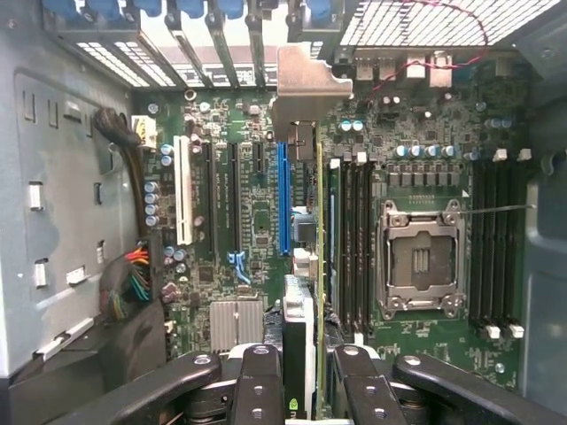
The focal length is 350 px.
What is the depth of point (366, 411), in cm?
7.5
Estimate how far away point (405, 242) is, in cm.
29.3
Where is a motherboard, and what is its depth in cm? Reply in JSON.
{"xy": [423, 161], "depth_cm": 29.0}
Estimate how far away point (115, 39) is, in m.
0.183
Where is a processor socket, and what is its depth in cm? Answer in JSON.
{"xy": [420, 260], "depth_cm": 29.5}
